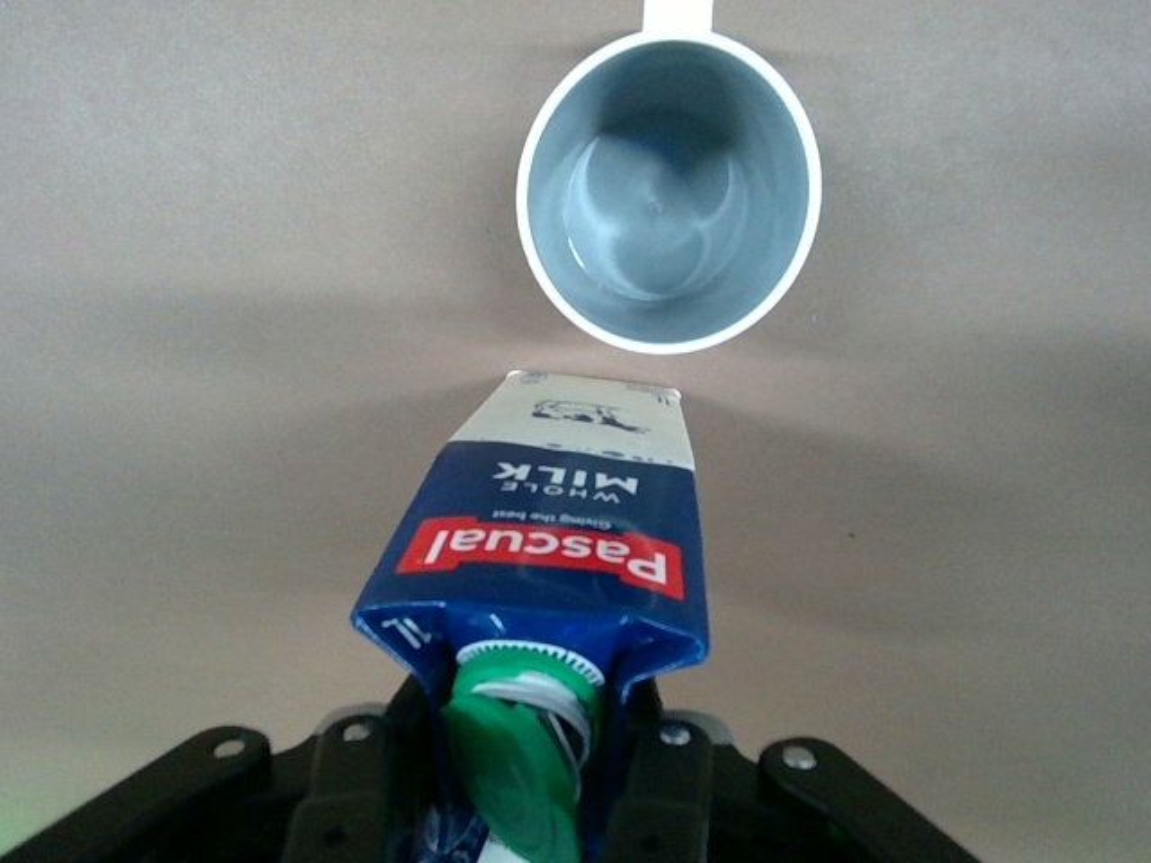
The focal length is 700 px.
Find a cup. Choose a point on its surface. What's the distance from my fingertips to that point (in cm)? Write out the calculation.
Where the fingertips would meet: at (537, 702), depth ~ 16.4 cm
Cup: at (669, 187), depth ~ 26.8 cm
Forward = object depth - fingertip depth = 26.8 - 16.4 = 10.4 cm
Right of the fingertips ~ 4.4 cm
Down from the fingertips ~ -15.9 cm
Total distance = sqrt(forward**2 + right**2 + down**2) = sqrt(10.4**2 + 4.4**2 + (-15.9)**2) = 19.5 cm
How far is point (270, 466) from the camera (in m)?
0.32
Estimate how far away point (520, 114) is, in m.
0.27
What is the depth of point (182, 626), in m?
0.35
